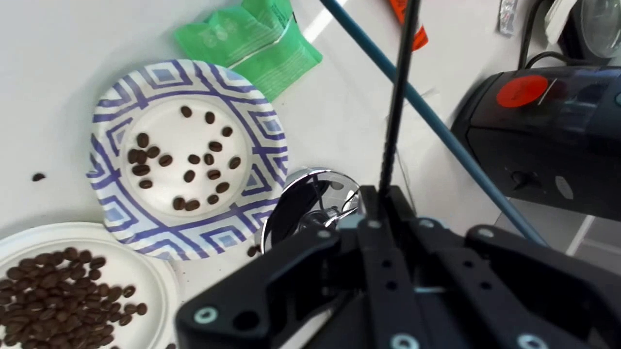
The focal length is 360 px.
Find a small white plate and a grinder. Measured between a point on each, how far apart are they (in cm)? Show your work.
Small white plate: pixel (145, 274), depth: about 29.0 cm
Grinder: pixel (557, 150), depth: about 34.8 cm
Difference across the image: about 39.0 cm
Depth difference = 34.8 - 29.0 = 5.8 cm
Distance = sqrt(difference across the image^2 + depth difference^2) = sqrt(39.0^2 + 5.8^2) = 39.4 cm
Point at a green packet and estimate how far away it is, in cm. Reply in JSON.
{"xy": [252, 48], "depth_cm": 28.7}
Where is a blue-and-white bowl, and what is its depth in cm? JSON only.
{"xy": [182, 136], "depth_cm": 28.7}
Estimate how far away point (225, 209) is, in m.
0.309
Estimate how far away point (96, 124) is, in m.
0.229
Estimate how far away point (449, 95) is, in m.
0.436
